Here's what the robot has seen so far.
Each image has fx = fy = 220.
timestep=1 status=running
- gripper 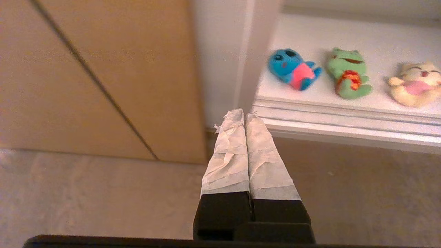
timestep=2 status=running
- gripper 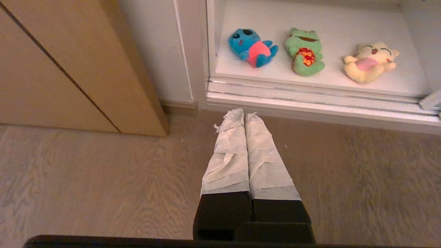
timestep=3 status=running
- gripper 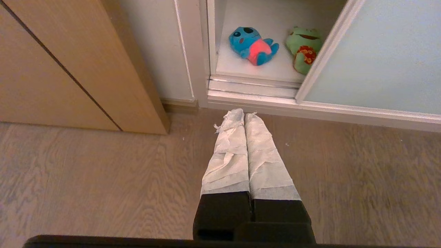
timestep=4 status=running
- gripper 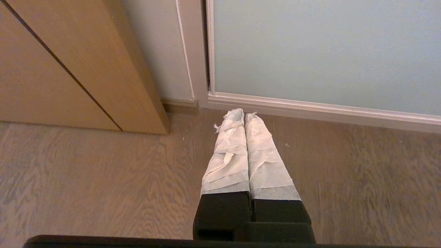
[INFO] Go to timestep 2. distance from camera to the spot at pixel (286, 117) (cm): 84.5
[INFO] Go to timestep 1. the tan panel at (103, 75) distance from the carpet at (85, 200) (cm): 54.3
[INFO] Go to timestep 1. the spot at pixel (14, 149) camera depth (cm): 75.9
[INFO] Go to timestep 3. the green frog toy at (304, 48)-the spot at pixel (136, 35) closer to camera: spot at pixel (136, 35)
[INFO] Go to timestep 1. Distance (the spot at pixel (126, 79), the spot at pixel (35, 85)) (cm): 17.1
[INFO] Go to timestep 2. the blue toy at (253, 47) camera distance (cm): 78.1
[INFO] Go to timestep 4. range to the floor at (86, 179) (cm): 73.2
